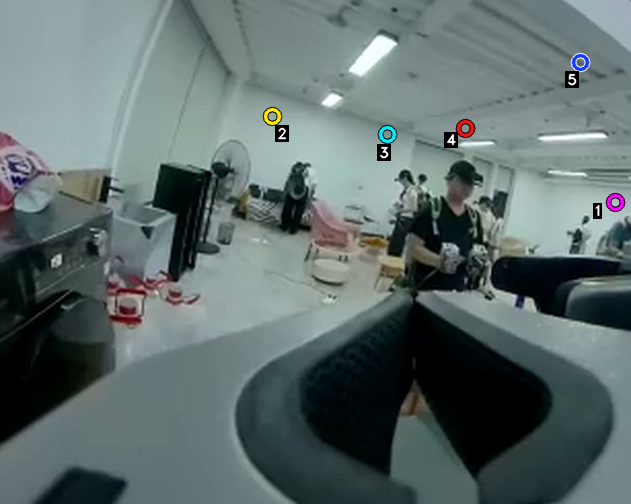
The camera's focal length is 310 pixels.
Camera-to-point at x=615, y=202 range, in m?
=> 4.25 meters
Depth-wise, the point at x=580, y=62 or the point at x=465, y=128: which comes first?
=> the point at x=580, y=62
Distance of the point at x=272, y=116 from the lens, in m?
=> 5.48 meters
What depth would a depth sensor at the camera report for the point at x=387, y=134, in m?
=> 5.63 meters
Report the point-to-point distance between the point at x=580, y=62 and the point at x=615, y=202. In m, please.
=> 4.28 meters
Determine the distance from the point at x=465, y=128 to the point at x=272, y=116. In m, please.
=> 3.59 meters
